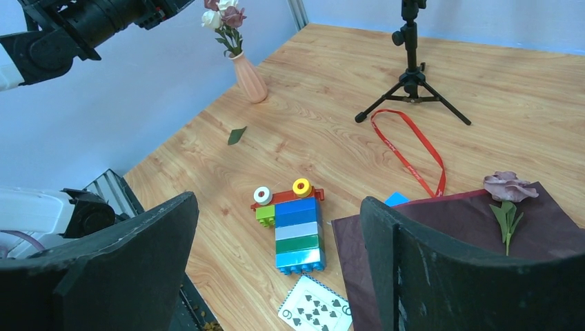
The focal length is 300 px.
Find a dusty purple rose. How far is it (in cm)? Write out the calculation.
Position in the image: (502, 184)
Opposite edges: (511, 172), (511, 201)
Apparent size = 201 - 172 = 29 px
True size ≈ 3.7 cm
Depth = focal length * true size / apparent size = 300 * 3.7 / 29 = 38.3 cm
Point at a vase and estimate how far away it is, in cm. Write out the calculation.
Position in the image: (250, 82)
Opposite edges: (234, 56), (262, 100)
Apparent size = sqrt((262 - 234)^2 + (100 - 56)^2) = 52 px
True size ≈ 12.1 cm
Depth = focal length * true size / apparent size = 300 * 12.1 / 52 = 69.8 cm
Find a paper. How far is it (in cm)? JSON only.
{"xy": [313, 310], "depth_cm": 38.2}
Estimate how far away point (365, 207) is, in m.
0.137
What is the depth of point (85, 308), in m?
0.069
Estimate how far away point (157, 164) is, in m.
0.719
